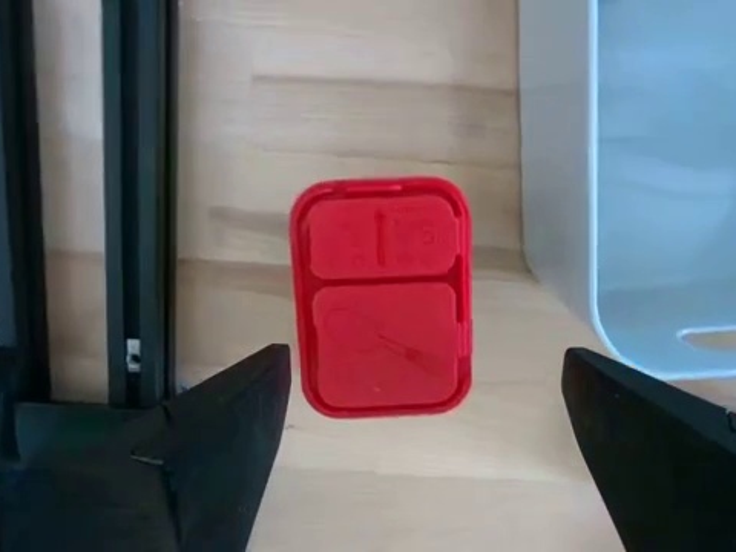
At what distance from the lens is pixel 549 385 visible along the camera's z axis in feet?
0.736

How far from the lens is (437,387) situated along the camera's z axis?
13.9 cm

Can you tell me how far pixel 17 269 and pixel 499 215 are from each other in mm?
196

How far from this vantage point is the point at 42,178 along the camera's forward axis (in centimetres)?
20.6

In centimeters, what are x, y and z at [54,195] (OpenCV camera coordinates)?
(-13.0, -3.3, 20.7)

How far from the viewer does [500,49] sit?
19.8 cm

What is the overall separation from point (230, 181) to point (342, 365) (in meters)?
0.107

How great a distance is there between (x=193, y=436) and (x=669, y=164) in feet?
0.706

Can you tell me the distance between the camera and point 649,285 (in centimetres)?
21.5

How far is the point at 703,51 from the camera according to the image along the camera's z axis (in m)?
0.197

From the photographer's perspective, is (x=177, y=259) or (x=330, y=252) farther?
(x=177, y=259)

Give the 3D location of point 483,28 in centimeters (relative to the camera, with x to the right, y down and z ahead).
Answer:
(4.6, -9.9, 19.7)

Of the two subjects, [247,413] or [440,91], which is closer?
[247,413]

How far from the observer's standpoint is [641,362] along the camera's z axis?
13.8 centimetres

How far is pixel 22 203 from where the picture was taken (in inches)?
7.77

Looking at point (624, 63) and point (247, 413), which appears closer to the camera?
point (247, 413)

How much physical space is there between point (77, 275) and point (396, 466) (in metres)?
0.165
